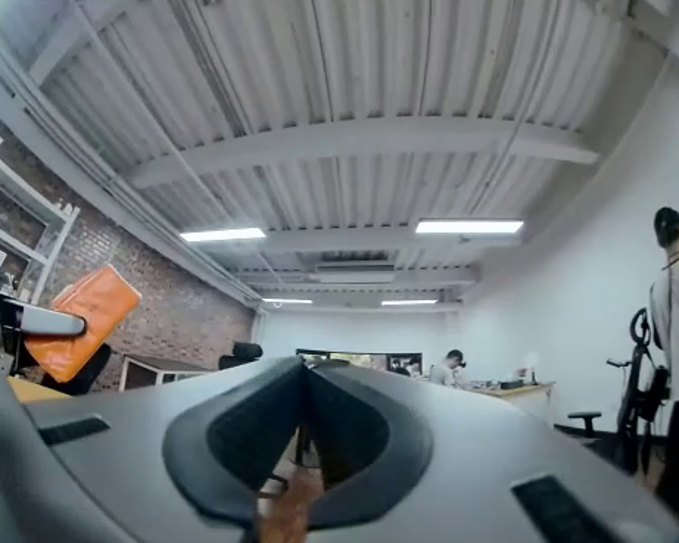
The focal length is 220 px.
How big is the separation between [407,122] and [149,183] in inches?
104.32

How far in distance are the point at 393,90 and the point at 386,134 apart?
1.114 feet

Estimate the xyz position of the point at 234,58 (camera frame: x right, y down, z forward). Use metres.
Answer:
(-0.667, -1.477, 1.023)

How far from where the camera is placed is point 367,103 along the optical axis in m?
1.442

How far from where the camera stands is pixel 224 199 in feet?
8.135

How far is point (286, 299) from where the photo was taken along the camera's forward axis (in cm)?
496.1

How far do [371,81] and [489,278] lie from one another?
380.1cm

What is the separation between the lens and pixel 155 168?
1698 millimetres

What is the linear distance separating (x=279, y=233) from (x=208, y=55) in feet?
7.896

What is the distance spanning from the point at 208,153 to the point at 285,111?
828mm

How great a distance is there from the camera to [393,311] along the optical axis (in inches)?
196.47

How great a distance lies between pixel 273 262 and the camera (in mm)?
4310

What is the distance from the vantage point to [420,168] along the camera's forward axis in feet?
6.826

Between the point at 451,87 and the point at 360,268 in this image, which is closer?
the point at 451,87

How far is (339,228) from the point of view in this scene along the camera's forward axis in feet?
10.195

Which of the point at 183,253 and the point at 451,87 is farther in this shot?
the point at 183,253

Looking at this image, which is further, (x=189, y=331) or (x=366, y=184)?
(x=189, y=331)

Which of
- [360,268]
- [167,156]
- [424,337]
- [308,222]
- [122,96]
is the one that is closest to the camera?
[122,96]

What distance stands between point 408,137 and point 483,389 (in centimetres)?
263.1

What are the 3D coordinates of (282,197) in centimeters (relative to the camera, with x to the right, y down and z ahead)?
(-67.5, -88.2, 250.0)

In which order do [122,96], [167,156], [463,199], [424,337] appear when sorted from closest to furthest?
[122,96], [167,156], [463,199], [424,337]

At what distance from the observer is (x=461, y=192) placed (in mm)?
2372

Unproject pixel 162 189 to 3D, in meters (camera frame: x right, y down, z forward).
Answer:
(-2.269, -1.054, 2.205)
